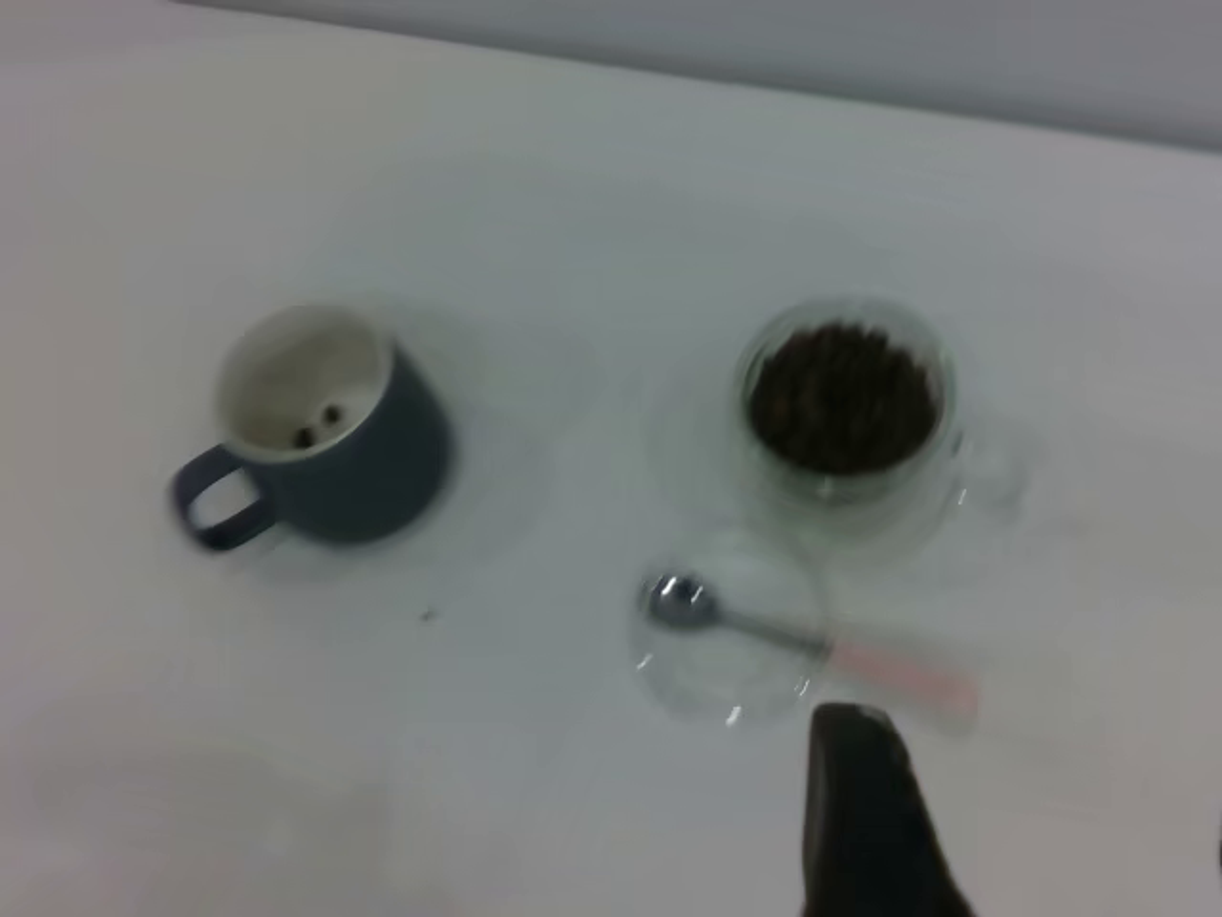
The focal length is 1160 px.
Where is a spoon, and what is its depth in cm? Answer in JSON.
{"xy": [680, 600], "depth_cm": 51.4}
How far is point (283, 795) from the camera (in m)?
0.502
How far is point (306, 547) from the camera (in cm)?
55.4
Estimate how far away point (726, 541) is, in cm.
52.4
